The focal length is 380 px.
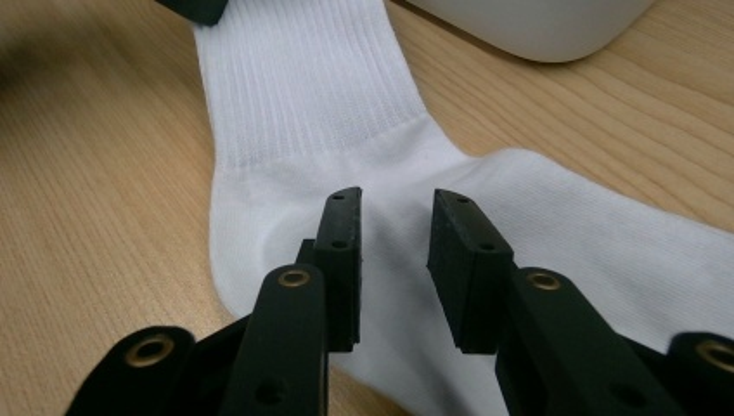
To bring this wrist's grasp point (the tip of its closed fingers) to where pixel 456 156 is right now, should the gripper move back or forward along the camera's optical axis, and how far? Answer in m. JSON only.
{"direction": "forward", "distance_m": 0.022}

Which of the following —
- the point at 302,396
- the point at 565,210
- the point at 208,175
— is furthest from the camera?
the point at 208,175

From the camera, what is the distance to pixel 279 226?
111 millimetres

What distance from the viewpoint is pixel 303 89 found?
0.478ft

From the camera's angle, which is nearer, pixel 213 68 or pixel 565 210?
pixel 565 210

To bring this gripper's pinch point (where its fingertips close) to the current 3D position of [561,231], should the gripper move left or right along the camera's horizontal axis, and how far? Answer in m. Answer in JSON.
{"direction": "right", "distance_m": 0.052}

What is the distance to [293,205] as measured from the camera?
115mm

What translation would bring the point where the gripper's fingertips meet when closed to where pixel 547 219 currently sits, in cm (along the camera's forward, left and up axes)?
(0.5, -4.8, 0.3)

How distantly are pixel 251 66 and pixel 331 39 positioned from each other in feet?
0.109

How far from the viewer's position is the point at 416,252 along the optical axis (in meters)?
0.099

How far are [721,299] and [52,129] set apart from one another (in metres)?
0.243

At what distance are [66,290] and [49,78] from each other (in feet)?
0.359

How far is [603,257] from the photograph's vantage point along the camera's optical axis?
0.370 feet

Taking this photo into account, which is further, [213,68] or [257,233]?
[213,68]

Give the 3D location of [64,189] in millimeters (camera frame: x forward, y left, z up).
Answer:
(140, 113, 7)

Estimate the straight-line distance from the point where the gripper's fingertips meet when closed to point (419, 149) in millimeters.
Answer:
38

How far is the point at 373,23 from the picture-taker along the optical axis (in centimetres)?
14.8

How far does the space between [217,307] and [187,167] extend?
57 mm

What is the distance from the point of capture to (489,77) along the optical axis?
152 millimetres

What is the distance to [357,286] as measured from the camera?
2.91 inches

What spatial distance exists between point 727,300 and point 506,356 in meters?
0.082

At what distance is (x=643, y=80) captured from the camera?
0.145 meters

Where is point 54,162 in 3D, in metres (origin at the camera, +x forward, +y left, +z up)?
(0.147, 0.123, 0.018)

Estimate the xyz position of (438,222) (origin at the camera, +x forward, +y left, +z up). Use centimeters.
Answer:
(9.3, -1.8, -0.4)

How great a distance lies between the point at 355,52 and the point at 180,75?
0.080 metres

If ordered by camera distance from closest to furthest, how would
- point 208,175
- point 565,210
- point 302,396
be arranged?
point 302,396
point 565,210
point 208,175

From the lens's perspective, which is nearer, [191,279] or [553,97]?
[191,279]
